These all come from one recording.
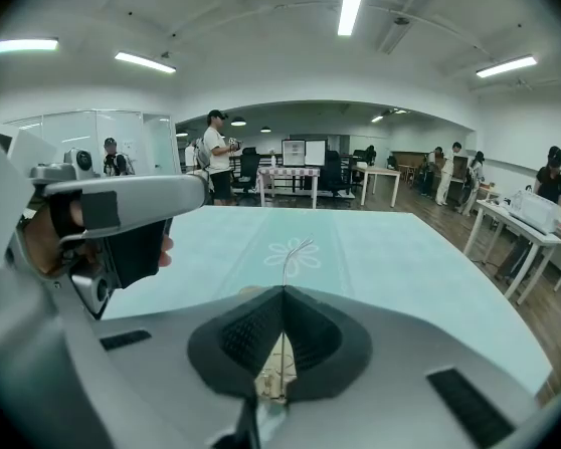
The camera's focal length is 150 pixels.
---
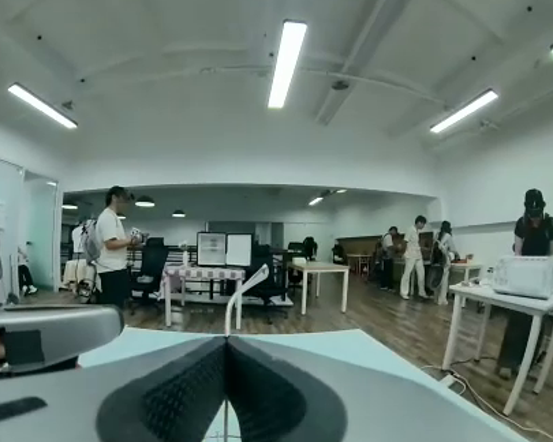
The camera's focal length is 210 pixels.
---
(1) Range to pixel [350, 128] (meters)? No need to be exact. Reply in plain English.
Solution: The camera sees pixel [350, 128] at a depth of 3.9 metres.
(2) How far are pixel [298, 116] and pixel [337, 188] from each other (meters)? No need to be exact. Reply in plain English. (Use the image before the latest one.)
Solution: Measured in 3D, the distance from pixel [298, 116] to pixel [337, 188] is 3.3 metres.
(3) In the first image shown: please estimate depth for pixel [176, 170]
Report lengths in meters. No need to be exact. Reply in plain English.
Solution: From the lens, pixel [176, 170] is about 3.6 metres away.
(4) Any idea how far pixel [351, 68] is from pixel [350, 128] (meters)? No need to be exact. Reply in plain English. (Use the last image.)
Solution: The distance separating pixel [351, 68] and pixel [350, 128] is roughly 1.4 metres.
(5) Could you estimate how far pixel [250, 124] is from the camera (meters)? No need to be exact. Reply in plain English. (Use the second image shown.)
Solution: The estimated depth of pixel [250, 124] from the camera is 3.5 metres.
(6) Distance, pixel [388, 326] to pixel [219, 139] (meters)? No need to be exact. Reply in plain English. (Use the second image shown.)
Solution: The straight-line distance between pixel [388, 326] and pixel [219, 139] is 3.9 metres.
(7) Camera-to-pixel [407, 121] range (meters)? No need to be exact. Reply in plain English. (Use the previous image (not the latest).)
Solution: Measured from the camera, pixel [407, 121] is 3.7 metres away.
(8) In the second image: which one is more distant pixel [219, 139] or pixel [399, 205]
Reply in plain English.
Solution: Of pixel [219, 139] and pixel [399, 205], the more remote from the camera is pixel [399, 205].
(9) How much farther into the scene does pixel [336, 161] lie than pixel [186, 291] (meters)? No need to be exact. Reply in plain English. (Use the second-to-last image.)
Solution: The depth of pixel [336, 161] exceeds that of pixel [186, 291] by 2.5 metres.
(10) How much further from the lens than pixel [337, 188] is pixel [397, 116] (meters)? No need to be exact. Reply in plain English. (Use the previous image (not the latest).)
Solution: From the viewpoint, pixel [397, 116] is farther than pixel [337, 188] by approximately 1.1 metres.
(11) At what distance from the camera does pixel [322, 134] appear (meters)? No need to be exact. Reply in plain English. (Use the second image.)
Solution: Relative to the camera, pixel [322, 134] sits at a depth of 3.8 metres.
